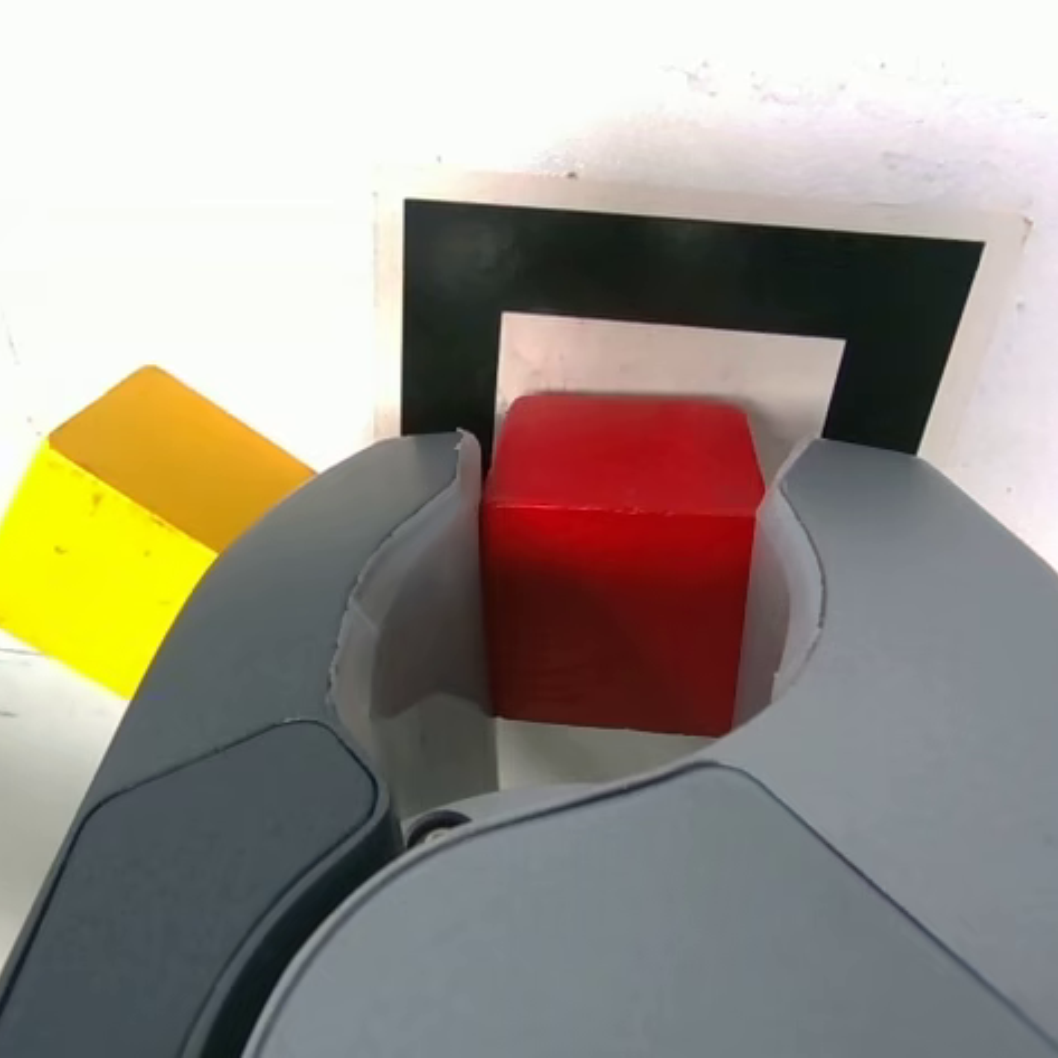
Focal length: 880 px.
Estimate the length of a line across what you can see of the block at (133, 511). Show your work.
True size ~ 5.5 cm
Opposite edges: (27, 642), (218, 408)
Size in the image = sqrt((218 - 27)**2 + (642 - 408)**2) = 302 px
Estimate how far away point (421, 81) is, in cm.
14.1
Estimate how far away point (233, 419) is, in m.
0.173
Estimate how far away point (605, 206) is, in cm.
14.8
